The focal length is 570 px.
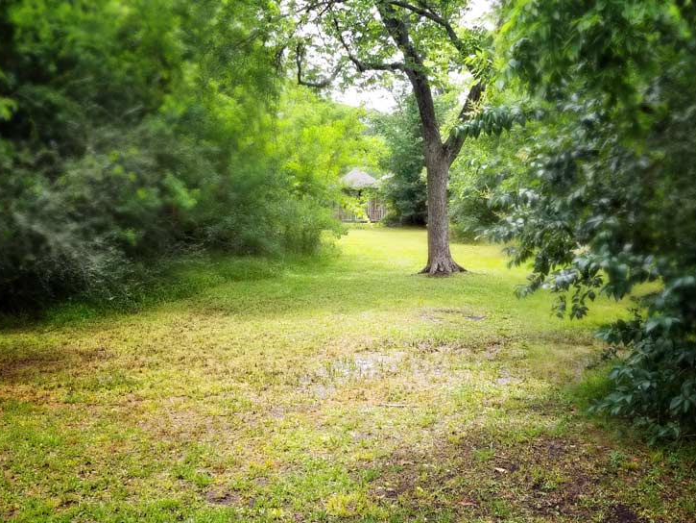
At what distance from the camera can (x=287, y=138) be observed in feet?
18.9

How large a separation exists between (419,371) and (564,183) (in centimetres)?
315

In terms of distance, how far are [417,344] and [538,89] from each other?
4461mm

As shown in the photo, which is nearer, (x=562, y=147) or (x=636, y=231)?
(x=636, y=231)

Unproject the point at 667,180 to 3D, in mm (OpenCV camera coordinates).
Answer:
(924, -234, 1594)

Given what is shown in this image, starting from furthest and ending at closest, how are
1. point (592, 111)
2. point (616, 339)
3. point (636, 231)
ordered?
point (616, 339) → point (592, 111) → point (636, 231)

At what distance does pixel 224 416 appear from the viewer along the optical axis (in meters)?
4.79

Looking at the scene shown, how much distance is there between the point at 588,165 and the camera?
10.2 ft

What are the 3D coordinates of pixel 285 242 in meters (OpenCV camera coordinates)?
(-1.42, -0.43, 13.00)

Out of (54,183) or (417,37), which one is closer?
(54,183)

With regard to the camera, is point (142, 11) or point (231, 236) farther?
point (231, 236)

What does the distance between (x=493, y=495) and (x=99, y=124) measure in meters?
3.05

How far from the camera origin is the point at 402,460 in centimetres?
390

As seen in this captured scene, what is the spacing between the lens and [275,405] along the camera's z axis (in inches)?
199

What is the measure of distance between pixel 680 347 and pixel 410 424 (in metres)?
2.06

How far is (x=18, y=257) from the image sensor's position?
137cm

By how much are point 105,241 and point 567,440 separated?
369cm

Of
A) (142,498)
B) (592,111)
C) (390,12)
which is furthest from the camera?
(390,12)

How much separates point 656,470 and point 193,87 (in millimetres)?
3590

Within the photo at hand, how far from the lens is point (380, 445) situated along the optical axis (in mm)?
4138

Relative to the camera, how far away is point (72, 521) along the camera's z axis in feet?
10.4

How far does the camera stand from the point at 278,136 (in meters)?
3.47

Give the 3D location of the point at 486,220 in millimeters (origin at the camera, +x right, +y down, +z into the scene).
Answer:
(5479, -1615, 22140)
